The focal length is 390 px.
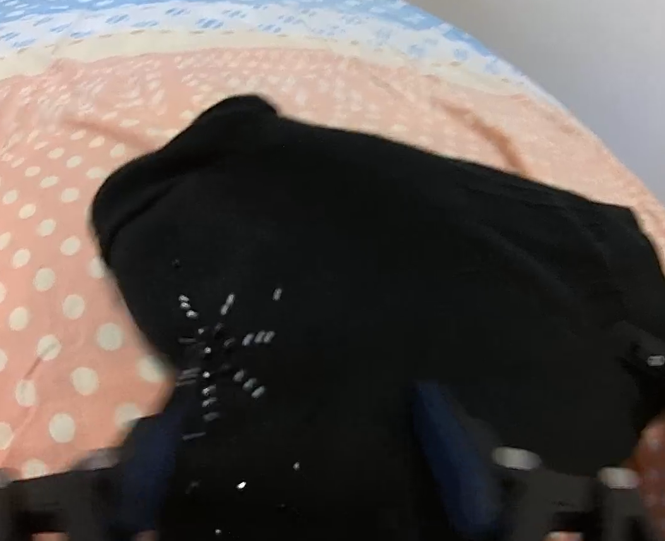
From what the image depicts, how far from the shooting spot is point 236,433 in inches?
4.01

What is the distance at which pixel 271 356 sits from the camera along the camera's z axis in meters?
0.12

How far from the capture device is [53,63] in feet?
0.86

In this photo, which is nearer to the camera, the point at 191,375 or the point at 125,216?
the point at 191,375

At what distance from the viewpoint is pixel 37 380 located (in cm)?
10.5

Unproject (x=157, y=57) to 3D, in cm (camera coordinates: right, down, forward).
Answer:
(-15.5, -19.5, 28.9)

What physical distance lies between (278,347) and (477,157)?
22.6cm

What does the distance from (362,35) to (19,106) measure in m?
0.45

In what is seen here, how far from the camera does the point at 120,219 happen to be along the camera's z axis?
0.458 feet

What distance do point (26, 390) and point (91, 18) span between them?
1.595 ft

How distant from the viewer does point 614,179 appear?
0.39 metres

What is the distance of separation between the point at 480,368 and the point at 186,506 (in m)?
0.10

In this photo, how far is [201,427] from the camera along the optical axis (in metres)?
0.10

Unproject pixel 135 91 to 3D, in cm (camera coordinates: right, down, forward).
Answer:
(-14.2, -13.3, 23.7)

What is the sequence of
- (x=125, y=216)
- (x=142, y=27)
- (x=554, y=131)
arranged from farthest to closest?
(x=554, y=131), (x=142, y=27), (x=125, y=216)

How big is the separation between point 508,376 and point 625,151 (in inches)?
55.61

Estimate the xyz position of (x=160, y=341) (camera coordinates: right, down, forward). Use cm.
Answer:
(-5.8, 2.4, 12.1)

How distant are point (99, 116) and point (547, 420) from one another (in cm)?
29.2

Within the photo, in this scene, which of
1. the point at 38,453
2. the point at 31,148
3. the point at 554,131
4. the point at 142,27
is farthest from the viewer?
the point at 554,131

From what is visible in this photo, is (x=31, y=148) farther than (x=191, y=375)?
Yes

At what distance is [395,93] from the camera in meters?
0.33

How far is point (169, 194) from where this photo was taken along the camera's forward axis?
0.477 feet
